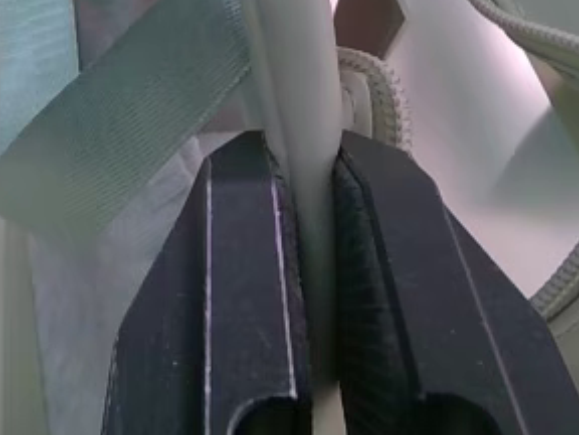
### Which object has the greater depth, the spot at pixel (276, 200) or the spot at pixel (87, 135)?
It would be the spot at pixel (87, 135).

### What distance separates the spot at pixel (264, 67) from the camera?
Maybe 8.6 centimeters.

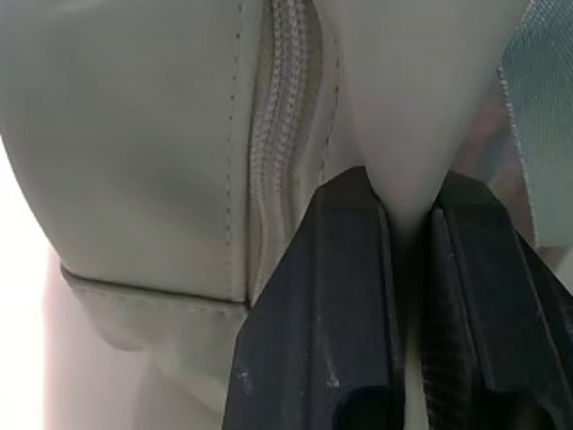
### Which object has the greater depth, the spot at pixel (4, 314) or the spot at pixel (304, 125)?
It would be the spot at pixel (4, 314).

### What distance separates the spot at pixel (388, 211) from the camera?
Maybe 8.5 centimeters.

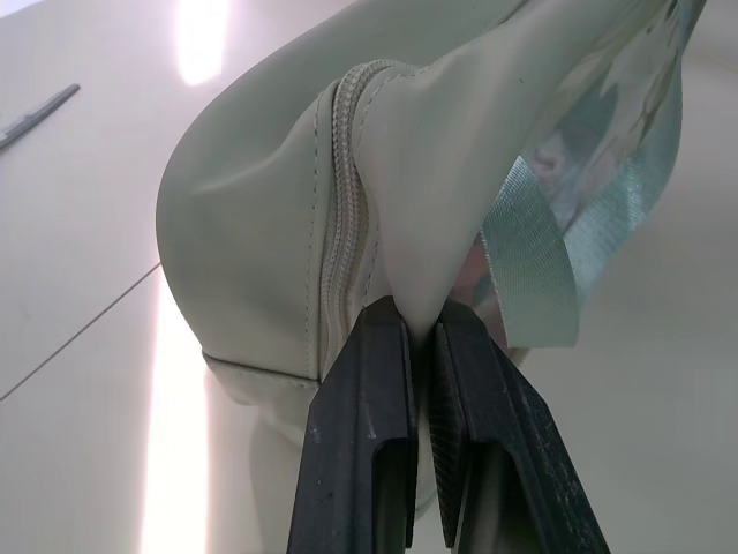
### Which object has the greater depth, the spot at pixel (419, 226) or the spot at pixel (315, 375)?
It would be the spot at pixel (315, 375).

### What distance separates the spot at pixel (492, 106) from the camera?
Maybe 7.6 centimeters.

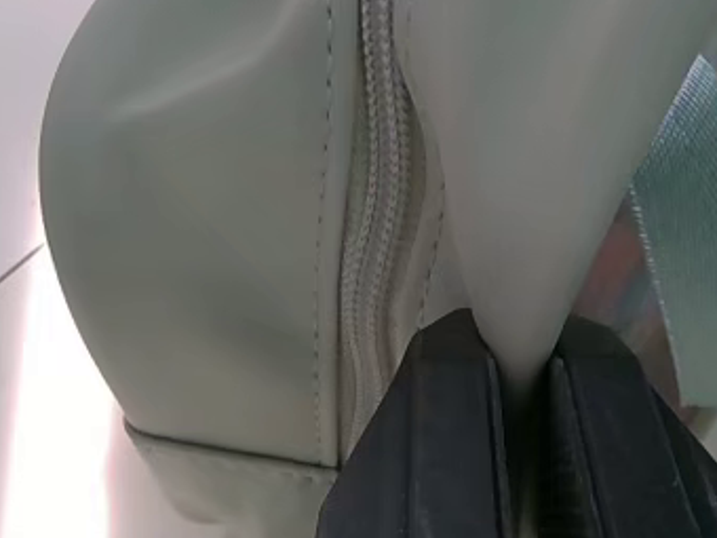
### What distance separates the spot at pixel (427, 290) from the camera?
Maybe 10.3 centimeters.

